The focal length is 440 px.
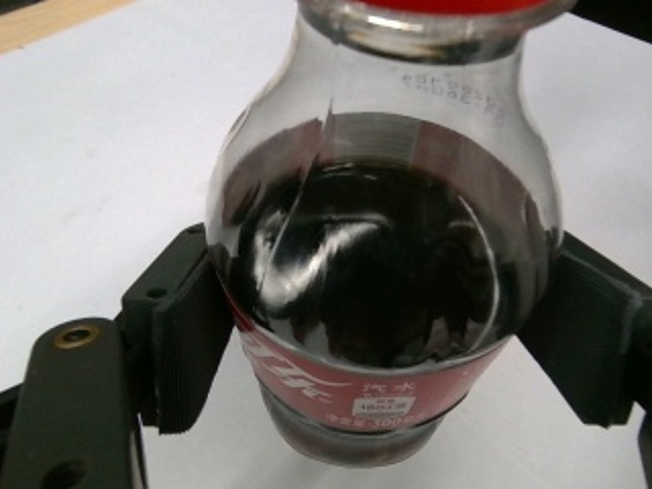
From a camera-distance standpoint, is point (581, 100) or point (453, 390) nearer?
point (453, 390)

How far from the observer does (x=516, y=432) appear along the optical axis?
0.19 metres

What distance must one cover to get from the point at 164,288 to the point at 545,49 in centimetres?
40.2

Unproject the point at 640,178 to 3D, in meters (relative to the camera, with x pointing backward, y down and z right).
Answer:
(-0.283, -0.044, 0.207)

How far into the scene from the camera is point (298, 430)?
0.351ft

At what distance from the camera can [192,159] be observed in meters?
0.28

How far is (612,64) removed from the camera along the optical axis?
13.96 inches

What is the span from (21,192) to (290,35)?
0.23m

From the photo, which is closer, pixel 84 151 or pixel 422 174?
pixel 422 174

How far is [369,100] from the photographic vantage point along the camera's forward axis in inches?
2.45

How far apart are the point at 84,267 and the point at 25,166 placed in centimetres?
9.2

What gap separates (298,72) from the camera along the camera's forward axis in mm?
67

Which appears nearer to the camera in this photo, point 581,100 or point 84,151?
point 84,151

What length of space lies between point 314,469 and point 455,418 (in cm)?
6.6

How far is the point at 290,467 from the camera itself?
0.601ft

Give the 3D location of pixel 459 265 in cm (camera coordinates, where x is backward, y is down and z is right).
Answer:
(-6.7, 0.3, 2.1)

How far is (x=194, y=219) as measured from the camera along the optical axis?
25.6 cm
